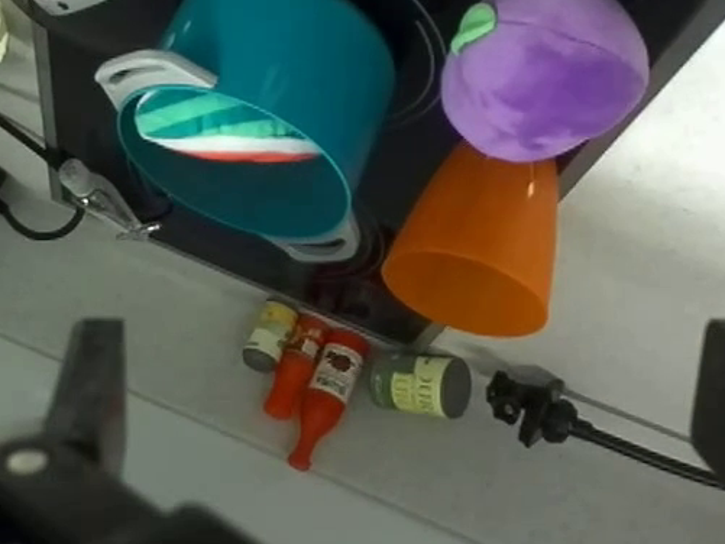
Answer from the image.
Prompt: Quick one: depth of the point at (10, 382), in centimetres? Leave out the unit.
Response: 77.3

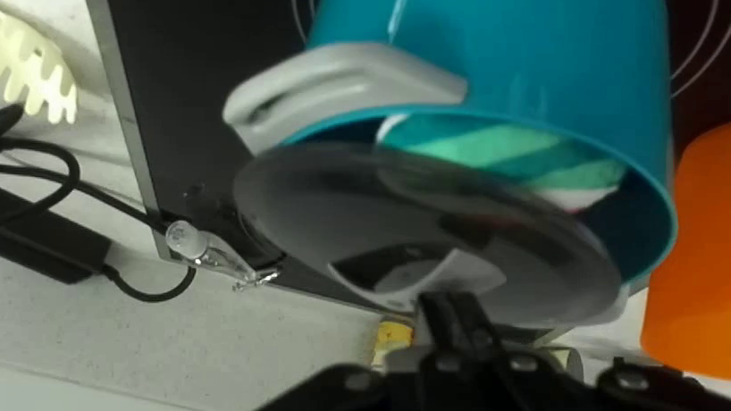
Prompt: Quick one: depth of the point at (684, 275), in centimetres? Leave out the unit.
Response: 22.2

